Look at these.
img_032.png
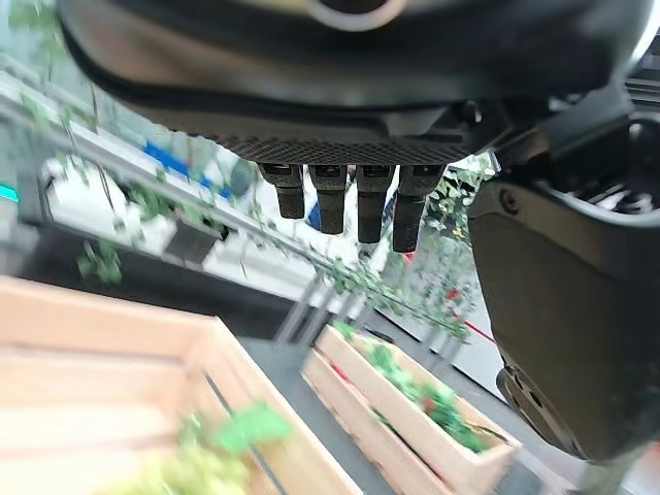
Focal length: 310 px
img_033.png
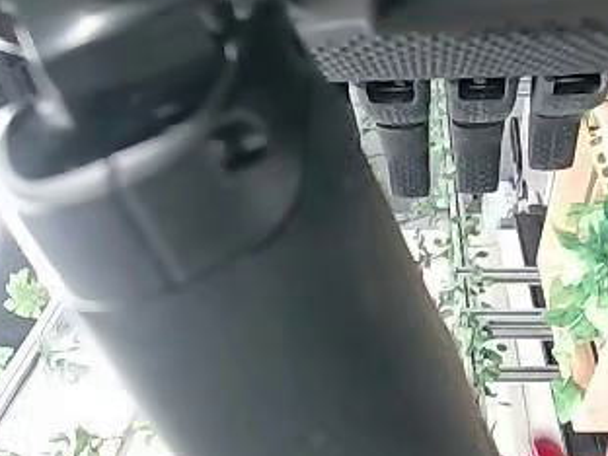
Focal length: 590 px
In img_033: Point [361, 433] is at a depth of 7 cm.
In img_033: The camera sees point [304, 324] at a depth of 6 cm.
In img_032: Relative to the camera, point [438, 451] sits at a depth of 54 cm.
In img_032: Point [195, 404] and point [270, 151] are 45 cm apart.
